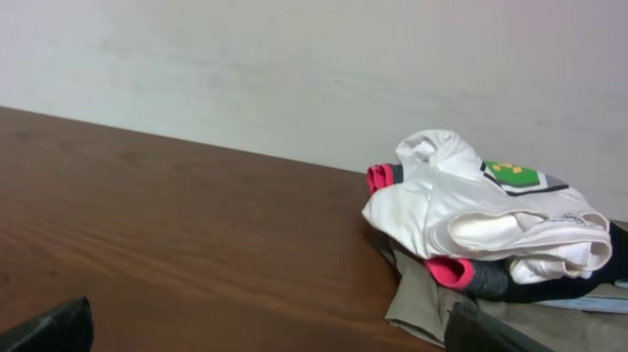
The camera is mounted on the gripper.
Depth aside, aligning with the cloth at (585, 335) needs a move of 0.262 m right and 0.157 m down.
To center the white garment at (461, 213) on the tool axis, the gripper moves 0.172 m right and 0.077 m down.
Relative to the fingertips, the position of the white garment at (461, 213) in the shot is higher.
